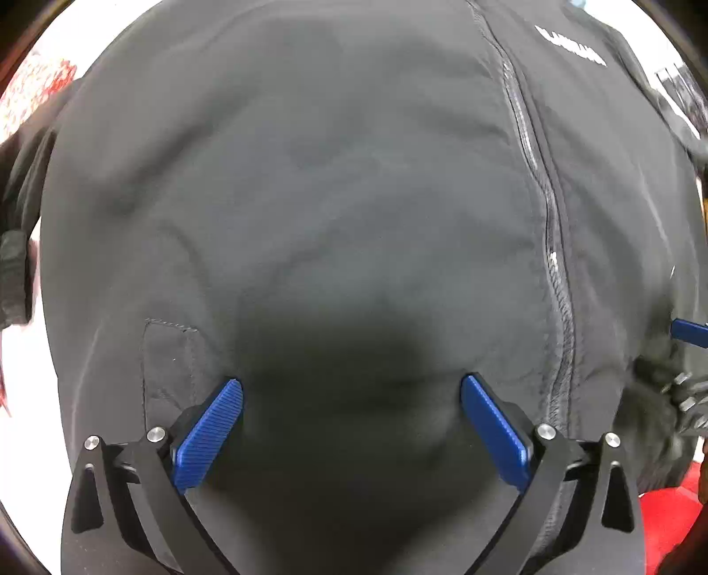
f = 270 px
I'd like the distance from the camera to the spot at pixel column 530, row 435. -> 0.064 m.
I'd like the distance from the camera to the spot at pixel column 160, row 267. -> 0.114 m.
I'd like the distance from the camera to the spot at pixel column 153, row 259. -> 0.113 m.
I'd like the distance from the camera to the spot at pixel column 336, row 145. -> 0.111 m.
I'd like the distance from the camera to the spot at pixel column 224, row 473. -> 0.115 m.
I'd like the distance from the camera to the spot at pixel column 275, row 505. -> 0.115 m.
